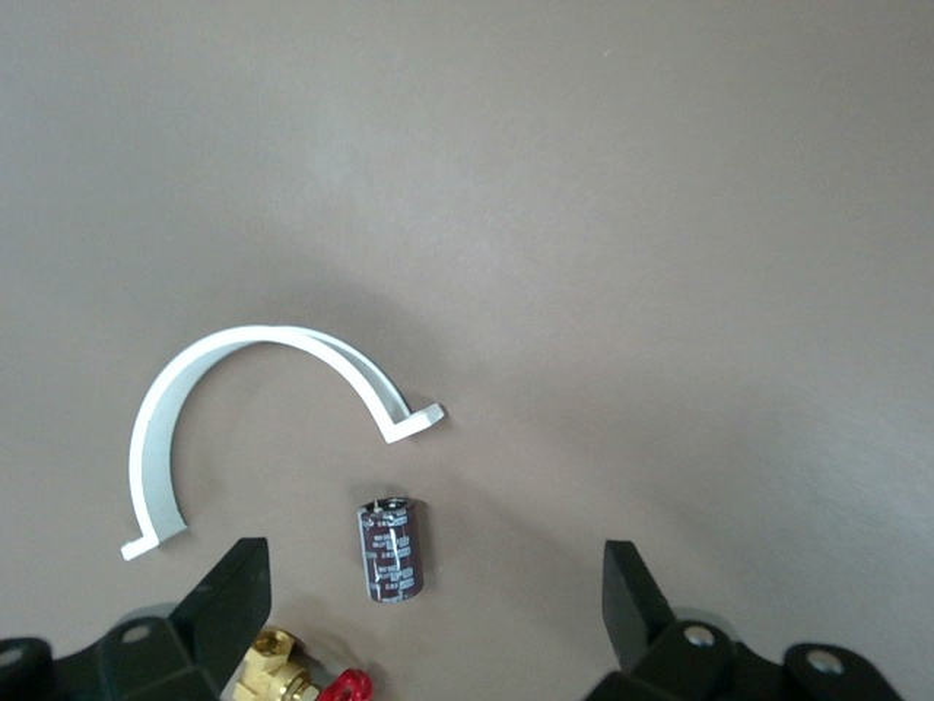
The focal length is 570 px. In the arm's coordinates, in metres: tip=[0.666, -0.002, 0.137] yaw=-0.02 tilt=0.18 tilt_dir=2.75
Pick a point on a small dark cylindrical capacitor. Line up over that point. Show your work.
Small dark cylindrical capacitor: pixel (388, 549)
Where the gripper would land: (495, 467)
Offset right in the picture ≈ -0.051 m
Offset up in the picture ≈ -0.038 m
Picture right, in the arm's axes = (cos(yaw), sin(yaw)) = (cos(-0.02), sin(-0.02)) = (1.000, -0.020)
Picture up, in the arm's axes = (-sin(yaw), cos(yaw)) = (0.020, 1.000)
Move = offset right × picture right + offset up × picture up = -0.051 × (1.000, -0.020) + (-0.038) × (0.020, 1.000) = (-0.052, -0.037) m
New position = tip + move = (0.666, -0.002) + (-0.052, -0.037) = (0.614, -0.039) m
Distance to move = √((-0.052)² + (-0.037)²) = 0.064 m
Already lined up (within 0.02 m)? 0.064 ≥ 0.02, so no
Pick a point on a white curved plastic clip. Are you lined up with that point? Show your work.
White curved plastic clip: pixel (172, 392)
Where the gripper would land: (495, 467)
Offset right in the picture ≈ -0.178 m
Offset up in the picture ≈ 0.041 m
Picture right, in the arm's axes = (cos(yaw), sin(yaw)) = (cos(-0.02), sin(-0.02)) = (1.000, -0.020)
Picture up, in the arm's axes = (-sin(yaw), cos(yaw)) = (0.020, 1.000)
Move = offset right × picture right + offset up × picture up = -0.178 × (1.000, -0.020) + 0.041 × (0.020, 1.000) = (-0.177, 0.045) m
New position = tip + move = (0.666, -0.002) + (-0.177, 0.045) = (0.489, 0.043) m
Distance to move = √((-0.177)² + 0.045²) = 0.183 m
Lined up (within 0.02 m)? 0.183 ≥ 0.02, so no
